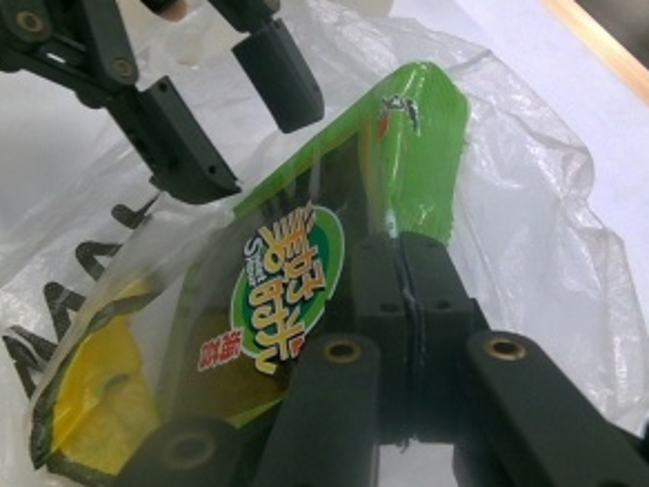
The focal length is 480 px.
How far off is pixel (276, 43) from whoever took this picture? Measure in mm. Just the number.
187
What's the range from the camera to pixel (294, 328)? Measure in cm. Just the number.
11.4
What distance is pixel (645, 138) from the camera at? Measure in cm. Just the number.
33.9
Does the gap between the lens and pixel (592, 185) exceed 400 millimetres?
No.
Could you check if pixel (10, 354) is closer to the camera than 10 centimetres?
No.
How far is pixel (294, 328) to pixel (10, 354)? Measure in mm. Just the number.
171
